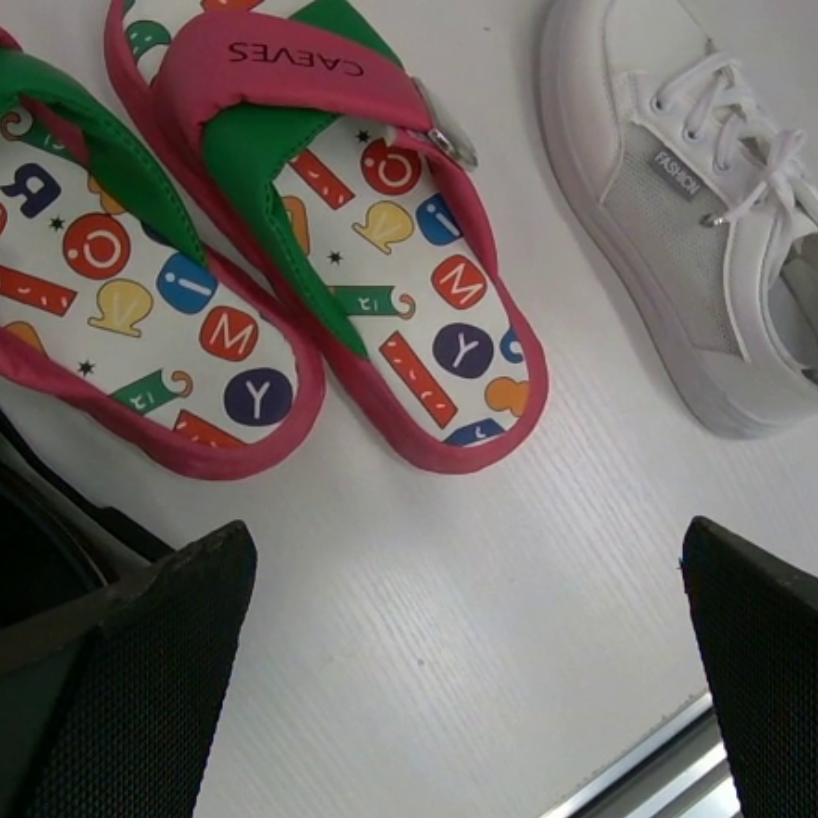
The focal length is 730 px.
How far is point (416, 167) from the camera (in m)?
0.316
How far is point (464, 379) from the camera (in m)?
0.316
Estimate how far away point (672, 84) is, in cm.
31.6
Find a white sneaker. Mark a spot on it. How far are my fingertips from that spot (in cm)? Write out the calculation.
Where the fingertips would meet: at (464, 537), depth ≈ 14.9 cm
White sneaker: at (687, 186), depth ≈ 31.8 cm
Forward = object depth - fingertip depth = 31.8 - 14.9 = 16.9 cm
Right of the fingertips ≈ 9.6 cm
Down from the fingertips ≈ -13.4 cm
Straight-line distance = √(forward² + right² + down²) = √(16.9² + 9.6² + (-13.4)²) = 23.6 cm
